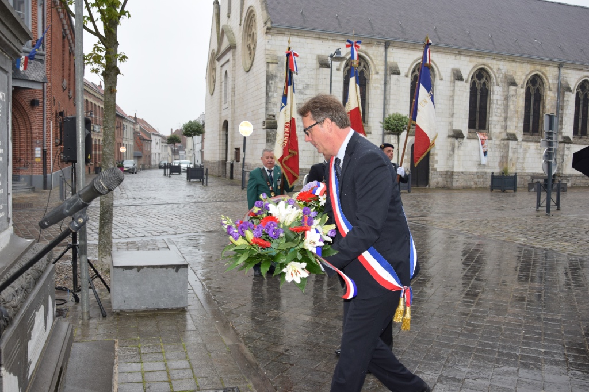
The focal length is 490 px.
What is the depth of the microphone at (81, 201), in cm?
218.6
